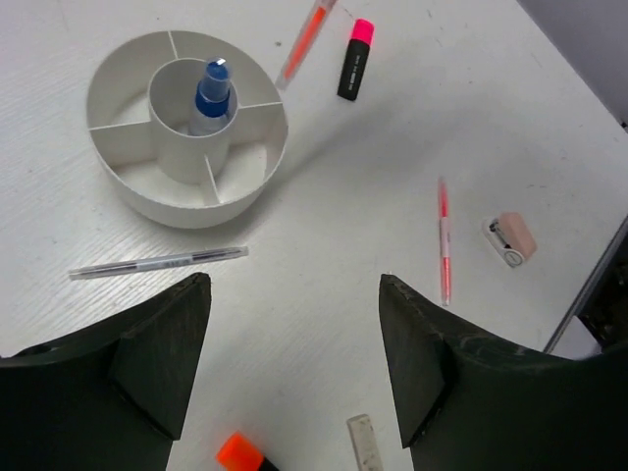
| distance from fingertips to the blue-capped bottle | 0.163m |
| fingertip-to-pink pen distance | 0.356m |
